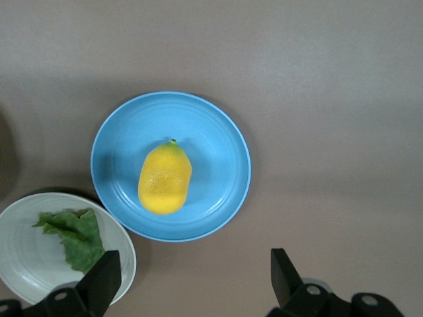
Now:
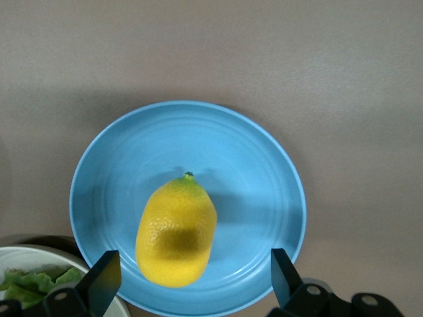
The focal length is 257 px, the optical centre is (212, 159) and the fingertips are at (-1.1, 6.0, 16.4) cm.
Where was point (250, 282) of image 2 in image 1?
[216, 217]
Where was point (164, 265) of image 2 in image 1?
[157, 196]
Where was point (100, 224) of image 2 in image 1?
[110, 176]
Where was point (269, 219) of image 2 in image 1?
[228, 172]
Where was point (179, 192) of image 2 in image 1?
[166, 151]
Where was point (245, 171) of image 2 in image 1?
[212, 140]
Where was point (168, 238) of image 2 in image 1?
[160, 179]
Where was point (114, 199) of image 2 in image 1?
[120, 159]
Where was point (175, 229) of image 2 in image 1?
[164, 173]
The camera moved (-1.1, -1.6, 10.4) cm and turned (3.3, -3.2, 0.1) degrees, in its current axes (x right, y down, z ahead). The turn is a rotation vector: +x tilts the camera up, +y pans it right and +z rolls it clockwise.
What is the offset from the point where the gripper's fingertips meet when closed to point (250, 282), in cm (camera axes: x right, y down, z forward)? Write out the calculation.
In image 1: (216, 217)
Lens distortion: small
Corrected for the turn = (216, 217) rotated by (-3.3, 3.2, -0.1) degrees = (231, 233)
Parallax in y = 233 - 282 = -49 px
Pixels from centre = 233 - 159 = 74 px
Depth = (focal length * move down - pixels from centre * move ahead) / parallax = (257 * (-1.6) - 74 * 10.4) / (-49) = (-411.2 - 769.6) / (-49) = -1180.8 / (-49) = 24.1 cm
Right of the camera ≈ 3.6 cm
Down from the camera ≈ 11.7 cm
Offset = (right, down, depth) - fingertips = (3.6, 11.7, 24.1) - (-1.1, 6.0, 16.4) = (4.7, 5.7, 7.7) cm
Would the fingertips close on that exact spot? no
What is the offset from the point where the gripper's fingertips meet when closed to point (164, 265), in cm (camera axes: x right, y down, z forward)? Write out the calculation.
In image 1: (157, 196)
Lens distortion: small
Corrected for the turn = (157, 196) rotated by (-3.3, 3.2, -0.1) degrees = (171, 211)
Parallax in y = 211 - 265 = -54 px
Pixels from centre = 211 - 159 = 52 px
Depth = (focal length * move down - pixels from centre * move ahead) / parallax = (257 * (-1.6) - 52 * 10.4) / (-54) = (-411.2 - 540.8) / (-54) = -952 / (-54) = 17.6 cm
Right of the camera = (x - centre x) * depth / focal length = (164 - 212) * 17.6 / 257 = -3.3 cm
Down from the camera = (y - centre y) * depth / focal length = (265 - 159) * 17.6 / 257 = 7.3 cm
Offset = (right, down, depth) - fingertips = (-3.3, 7.3, 17.6) - (-1.1, 6.0, 16.4) = (-2.2, 1.3, 1.2) cm
Would the fingertips close on that exact spot? maybe
